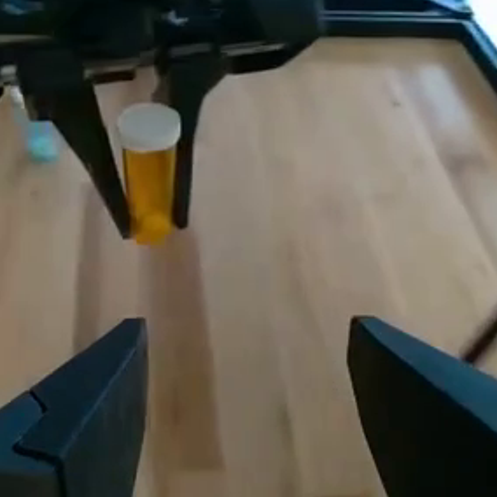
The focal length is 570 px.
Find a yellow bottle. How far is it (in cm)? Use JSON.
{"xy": [147, 119], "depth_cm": 24.5}
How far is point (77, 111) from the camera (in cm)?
24.7
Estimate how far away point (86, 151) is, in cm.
25.7
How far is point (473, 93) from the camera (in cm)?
57.1
